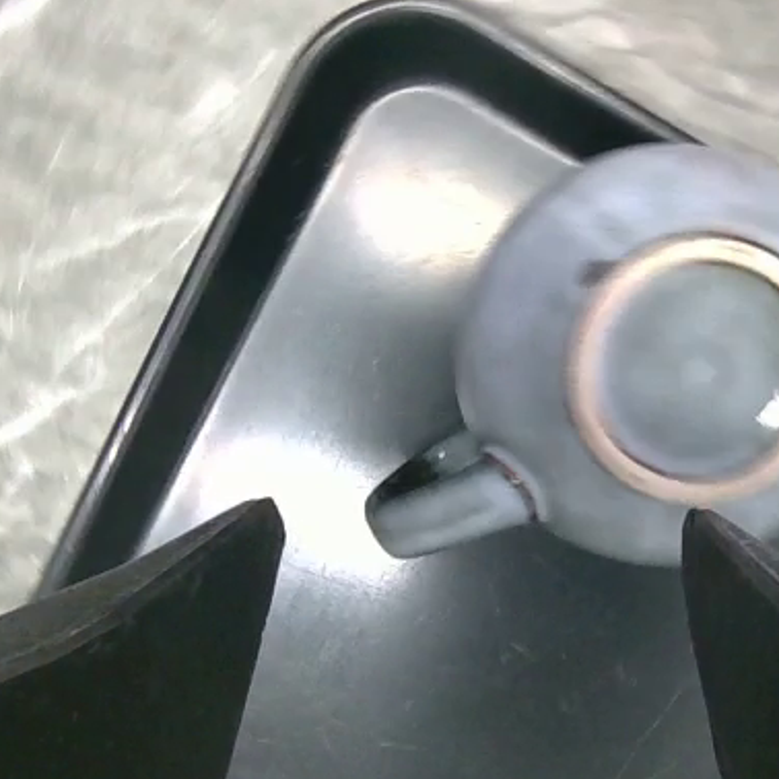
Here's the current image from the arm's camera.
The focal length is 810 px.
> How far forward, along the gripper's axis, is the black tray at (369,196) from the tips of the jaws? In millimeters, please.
119 millimeters
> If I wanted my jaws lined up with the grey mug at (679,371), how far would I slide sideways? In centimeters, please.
Right by 3.8 centimeters
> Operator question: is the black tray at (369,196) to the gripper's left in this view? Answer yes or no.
Yes
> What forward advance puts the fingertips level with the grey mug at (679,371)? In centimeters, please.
2.8 centimeters
